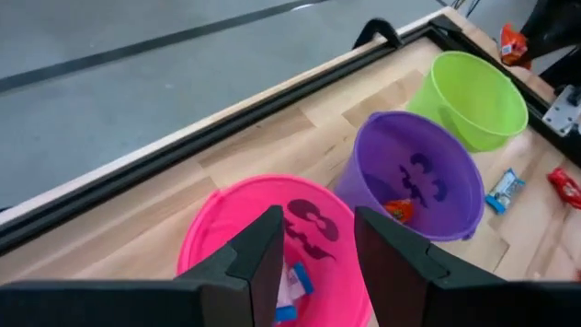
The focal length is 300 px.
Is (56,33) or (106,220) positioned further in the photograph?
(56,33)

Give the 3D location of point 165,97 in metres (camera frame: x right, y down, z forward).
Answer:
(-0.587, -0.312, 1.406)

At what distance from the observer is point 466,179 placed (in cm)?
32.3

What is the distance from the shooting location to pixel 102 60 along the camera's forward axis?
1429mm

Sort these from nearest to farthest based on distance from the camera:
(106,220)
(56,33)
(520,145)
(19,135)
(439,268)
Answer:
(439,268)
(106,220)
(520,145)
(19,135)
(56,33)

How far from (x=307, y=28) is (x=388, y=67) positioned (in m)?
1.55

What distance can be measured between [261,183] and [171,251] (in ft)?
0.46

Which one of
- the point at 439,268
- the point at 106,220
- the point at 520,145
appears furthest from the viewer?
the point at 520,145

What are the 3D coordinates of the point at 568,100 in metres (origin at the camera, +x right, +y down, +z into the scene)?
(0.582, -0.131, 0.613)

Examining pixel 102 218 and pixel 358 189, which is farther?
pixel 102 218

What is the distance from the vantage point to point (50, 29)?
1.45m

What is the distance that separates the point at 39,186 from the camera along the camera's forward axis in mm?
1081

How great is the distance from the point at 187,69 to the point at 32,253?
4.567 feet

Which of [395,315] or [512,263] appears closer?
[395,315]

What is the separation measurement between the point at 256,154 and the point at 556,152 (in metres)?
0.57

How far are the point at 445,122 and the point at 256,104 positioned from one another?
9.78 inches

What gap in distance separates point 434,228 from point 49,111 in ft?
4.93

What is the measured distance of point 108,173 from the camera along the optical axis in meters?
0.32

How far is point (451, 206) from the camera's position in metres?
0.33

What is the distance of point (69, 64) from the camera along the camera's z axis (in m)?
1.38

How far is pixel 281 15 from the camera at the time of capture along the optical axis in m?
1.94

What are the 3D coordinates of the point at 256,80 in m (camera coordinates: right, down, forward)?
(-0.183, -0.440, 1.589)

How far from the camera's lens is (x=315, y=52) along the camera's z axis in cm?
183.0
